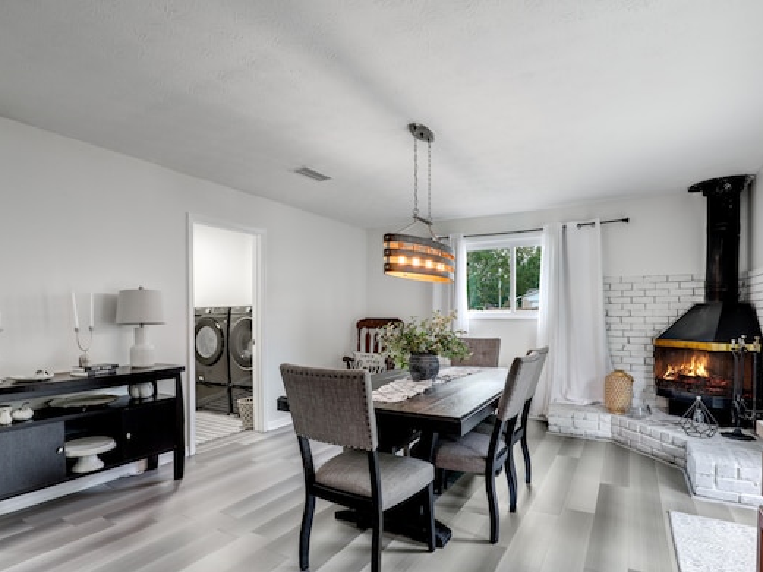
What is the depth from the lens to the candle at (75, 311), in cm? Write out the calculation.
Edge pixels: (73, 291), (76, 330)
Physical size across the line of sight ≈ 26.4 cm
Size in pixels = √((76 - 73)² + (330 - 291)²) = 39 px
Focal length ≈ 430 px
Depth = focal length × physical size / size in pixels = 430 × 26.4 / 39 = 291.1 cm
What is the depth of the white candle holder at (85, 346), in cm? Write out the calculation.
Edge pixels: (80, 327), (83, 368)
Physical size across the line of sight ≈ 28.1 cm
Size in pixels = √((83 - 80)² + (368 - 327)²) = 41 px
Depth = focal length × physical size / size in pixels = 430 × 28.1 / 41 = 294.7 cm
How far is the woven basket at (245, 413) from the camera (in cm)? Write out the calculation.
Edge pixels: (245, 397), (245, 430)
Physical size across the line of sight ≈ 35.0 cm
Size in pixels = 430 - 397 = 33 px
Depth = focal length × physical size / size in pixels = 430 × 35.0 / 33 = 456.1 cm
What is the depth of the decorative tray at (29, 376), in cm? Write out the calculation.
Edge pixels: (8, 377), (54, 374)
Physical size across the line of sight ≈ 26.6 cm
Size in pixels = √((54 - 8)² + (377 - 374)²) = 46 px
Depth = focal length × physical size / size in pixels = 430 × 26.6 / 46 = 248.7 cm
